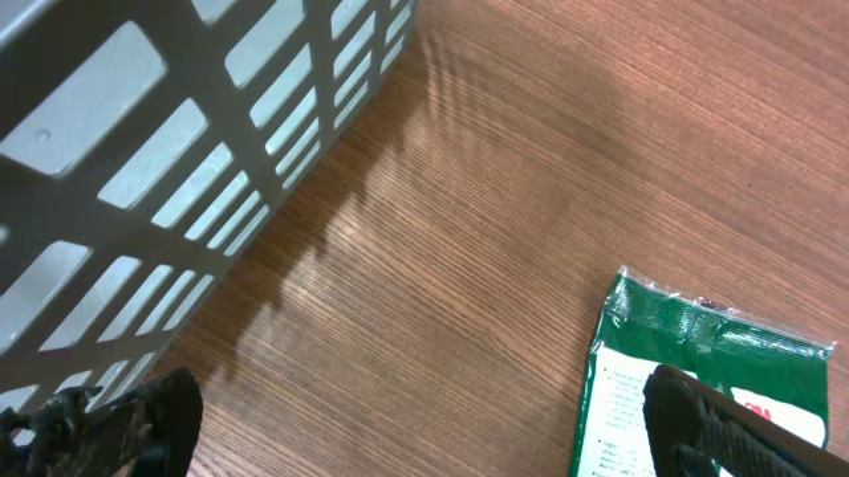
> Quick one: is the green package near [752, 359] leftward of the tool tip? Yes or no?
No
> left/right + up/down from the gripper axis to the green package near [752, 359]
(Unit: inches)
7in right / 4in down
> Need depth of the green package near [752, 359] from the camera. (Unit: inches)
9in
